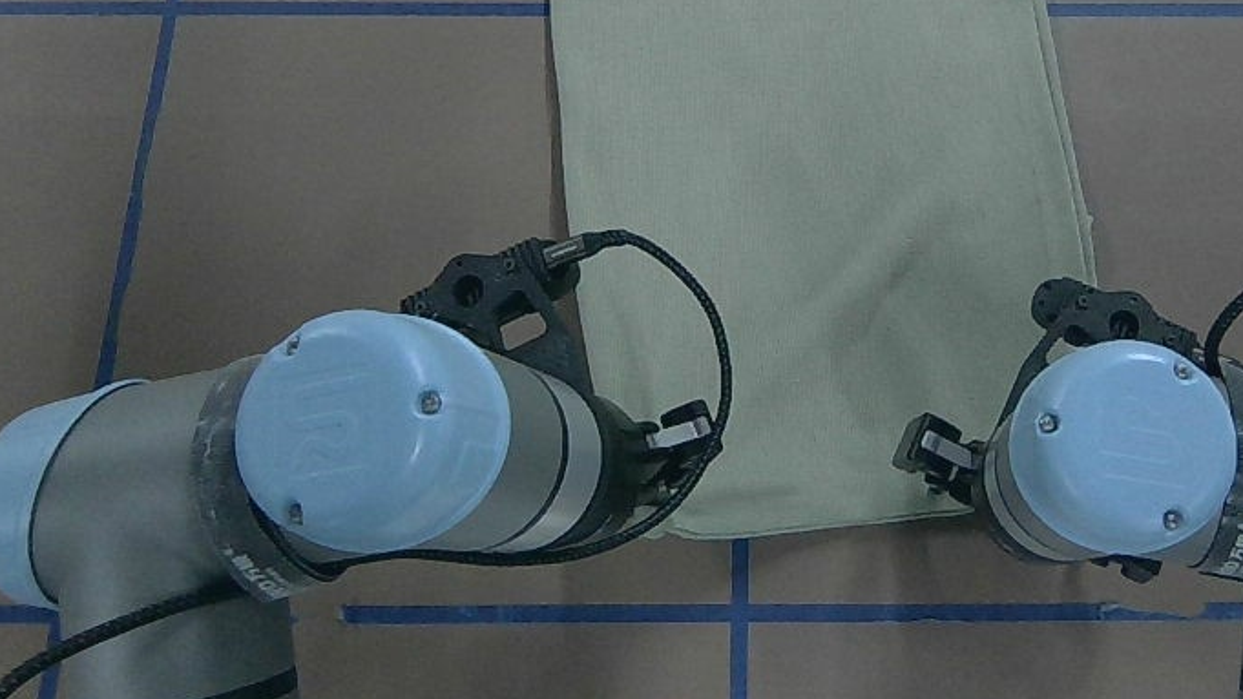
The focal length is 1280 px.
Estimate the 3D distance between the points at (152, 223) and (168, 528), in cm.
45.5
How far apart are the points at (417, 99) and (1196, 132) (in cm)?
53.2
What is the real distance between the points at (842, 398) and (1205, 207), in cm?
28.0
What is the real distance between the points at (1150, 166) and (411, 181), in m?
0.496
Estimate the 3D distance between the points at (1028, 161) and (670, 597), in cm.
35.9
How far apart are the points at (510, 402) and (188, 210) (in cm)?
49.2
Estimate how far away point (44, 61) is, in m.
0.885
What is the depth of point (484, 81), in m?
0.882
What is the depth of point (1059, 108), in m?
0.866
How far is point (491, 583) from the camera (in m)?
0.763
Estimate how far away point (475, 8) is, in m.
0.896
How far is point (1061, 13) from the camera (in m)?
0.895
